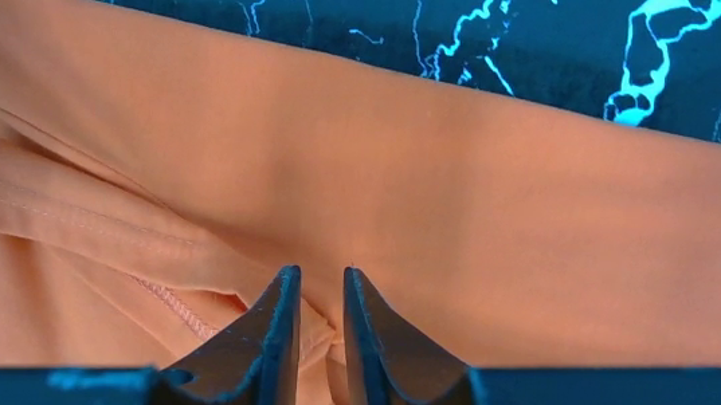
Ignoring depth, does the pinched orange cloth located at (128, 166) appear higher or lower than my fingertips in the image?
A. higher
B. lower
A
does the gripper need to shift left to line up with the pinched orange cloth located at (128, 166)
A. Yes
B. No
A
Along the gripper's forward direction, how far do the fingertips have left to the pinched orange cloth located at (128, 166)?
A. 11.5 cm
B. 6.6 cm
B
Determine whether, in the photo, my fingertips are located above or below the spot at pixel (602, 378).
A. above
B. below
A
